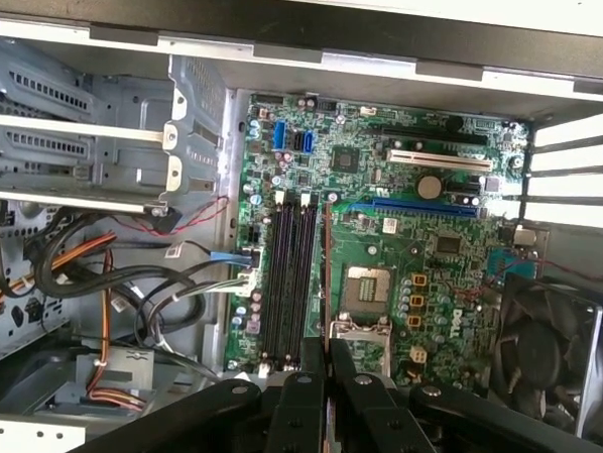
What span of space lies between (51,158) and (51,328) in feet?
0.472

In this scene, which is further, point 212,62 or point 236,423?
point 212,62

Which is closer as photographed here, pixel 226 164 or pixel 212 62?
pixel 212 62

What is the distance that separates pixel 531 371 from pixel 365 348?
0.136 m

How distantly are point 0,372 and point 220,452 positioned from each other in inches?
9.90

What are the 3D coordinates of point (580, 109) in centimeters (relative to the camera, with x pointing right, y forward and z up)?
(20.6, 29.4, 8.6)

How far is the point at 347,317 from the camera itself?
354 mm

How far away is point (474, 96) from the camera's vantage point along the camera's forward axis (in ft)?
0.981

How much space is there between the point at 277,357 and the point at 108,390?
0.469 feet

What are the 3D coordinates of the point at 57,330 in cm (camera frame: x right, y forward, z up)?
(-21.2, 34.0, -9.0)

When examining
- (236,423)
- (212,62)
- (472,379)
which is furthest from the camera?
(472,379)

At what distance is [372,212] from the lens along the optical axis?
0.348 meters

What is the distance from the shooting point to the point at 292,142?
338mm

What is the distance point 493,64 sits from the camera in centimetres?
18.5

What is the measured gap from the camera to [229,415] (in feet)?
0.317

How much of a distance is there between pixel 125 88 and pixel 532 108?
13.41 inches

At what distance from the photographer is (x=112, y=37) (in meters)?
0.184

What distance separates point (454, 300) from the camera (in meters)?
0.358

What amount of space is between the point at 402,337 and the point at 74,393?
0.997 ft

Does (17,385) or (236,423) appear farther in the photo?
(17,385)

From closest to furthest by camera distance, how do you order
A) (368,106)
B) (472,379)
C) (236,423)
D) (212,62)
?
(236,423)
(212,62)
(368,106)
(472,379)

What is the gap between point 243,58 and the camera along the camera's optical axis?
188mm

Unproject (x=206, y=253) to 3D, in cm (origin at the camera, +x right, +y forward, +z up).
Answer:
(-8.6, 35.7, -2.4)
